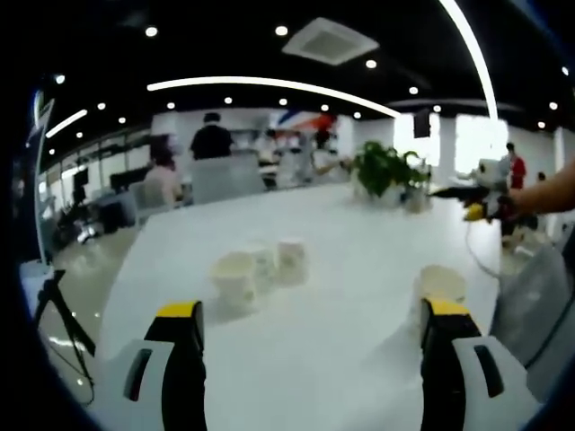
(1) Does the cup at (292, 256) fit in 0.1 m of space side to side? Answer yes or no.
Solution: yes
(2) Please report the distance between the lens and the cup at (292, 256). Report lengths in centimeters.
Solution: 33.1 cm.
